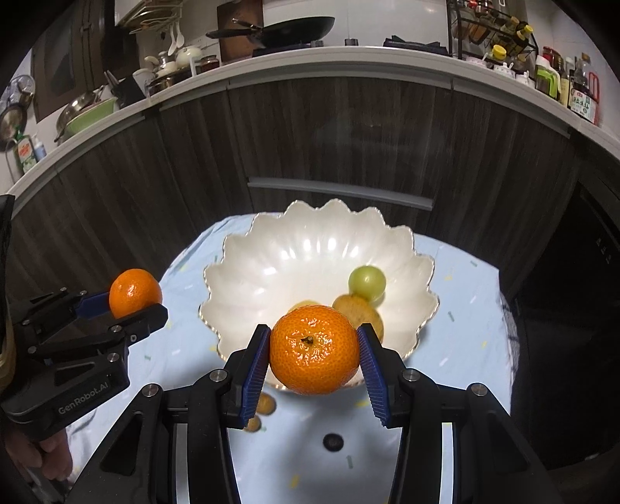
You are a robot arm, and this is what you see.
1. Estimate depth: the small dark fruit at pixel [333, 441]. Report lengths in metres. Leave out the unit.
0.192
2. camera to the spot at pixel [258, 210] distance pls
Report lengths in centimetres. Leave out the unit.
82.6
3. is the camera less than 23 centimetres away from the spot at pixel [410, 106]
no
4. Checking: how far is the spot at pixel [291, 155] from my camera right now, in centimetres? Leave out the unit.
62.8
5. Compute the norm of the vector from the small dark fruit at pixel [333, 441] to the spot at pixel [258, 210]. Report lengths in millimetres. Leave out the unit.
769
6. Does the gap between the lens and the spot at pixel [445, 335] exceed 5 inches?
yes
